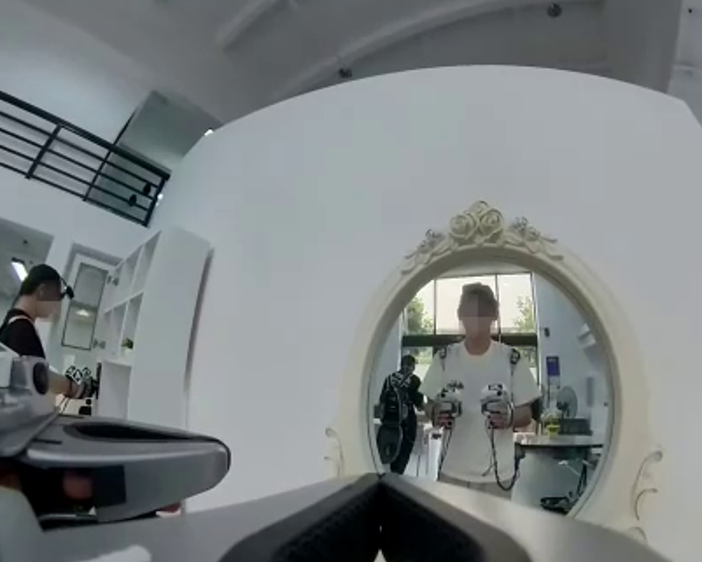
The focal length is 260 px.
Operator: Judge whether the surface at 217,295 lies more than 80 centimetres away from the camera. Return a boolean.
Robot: true
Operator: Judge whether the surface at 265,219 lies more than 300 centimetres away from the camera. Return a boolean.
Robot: false
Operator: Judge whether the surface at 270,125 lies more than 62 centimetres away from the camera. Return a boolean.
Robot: true
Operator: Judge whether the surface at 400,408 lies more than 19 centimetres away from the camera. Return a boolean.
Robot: true
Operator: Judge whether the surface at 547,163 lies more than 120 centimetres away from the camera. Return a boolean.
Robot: false
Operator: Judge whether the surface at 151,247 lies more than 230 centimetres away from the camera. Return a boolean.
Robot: false
